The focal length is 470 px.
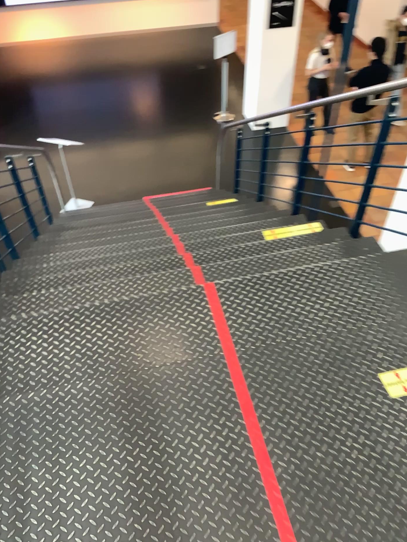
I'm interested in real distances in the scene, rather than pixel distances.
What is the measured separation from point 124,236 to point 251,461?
2440 millimetres

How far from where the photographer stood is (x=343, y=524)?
4.74ft

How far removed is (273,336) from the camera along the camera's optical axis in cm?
193

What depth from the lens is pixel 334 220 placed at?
3.24 metres

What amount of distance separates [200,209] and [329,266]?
2.47 metres

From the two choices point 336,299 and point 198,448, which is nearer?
point 198,448

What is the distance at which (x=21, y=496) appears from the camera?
1.50 metres

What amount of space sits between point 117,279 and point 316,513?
1517 mm

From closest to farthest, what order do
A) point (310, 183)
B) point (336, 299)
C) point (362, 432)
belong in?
point (362, 432)
point (336, 299)
point (310, 183)

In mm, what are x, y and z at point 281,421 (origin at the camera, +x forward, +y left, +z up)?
(1673, -280, -539)

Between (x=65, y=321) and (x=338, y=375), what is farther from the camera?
(x=65, y=321)

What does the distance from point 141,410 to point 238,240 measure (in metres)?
1.55

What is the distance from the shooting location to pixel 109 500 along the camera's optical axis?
1484 millimetres

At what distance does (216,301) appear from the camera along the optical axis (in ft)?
6.71

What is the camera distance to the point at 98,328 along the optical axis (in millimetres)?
2005

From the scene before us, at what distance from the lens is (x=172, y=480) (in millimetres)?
1526

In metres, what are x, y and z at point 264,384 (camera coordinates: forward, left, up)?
(1.78, -0.23, -0.43)

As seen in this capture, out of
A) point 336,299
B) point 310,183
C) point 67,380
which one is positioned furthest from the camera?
point 310,183

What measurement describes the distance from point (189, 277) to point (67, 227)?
8.41ft

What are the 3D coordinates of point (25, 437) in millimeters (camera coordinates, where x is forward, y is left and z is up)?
(1639, 622, -582)

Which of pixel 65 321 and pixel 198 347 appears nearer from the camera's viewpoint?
pixel 198 347

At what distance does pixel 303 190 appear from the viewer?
11.7 ft

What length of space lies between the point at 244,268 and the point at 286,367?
0.70 meters
